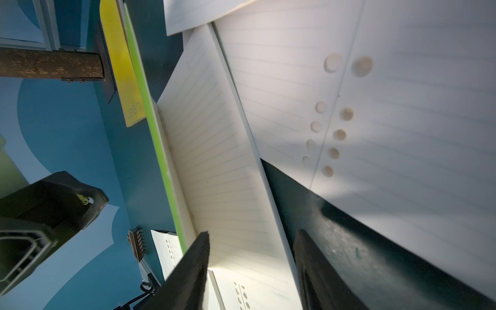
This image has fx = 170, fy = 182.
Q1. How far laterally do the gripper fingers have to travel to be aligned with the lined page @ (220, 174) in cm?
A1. 2.5 centimetres left

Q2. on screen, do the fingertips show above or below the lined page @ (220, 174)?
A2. below

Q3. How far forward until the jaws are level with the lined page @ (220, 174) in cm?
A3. 7.0 centimetres

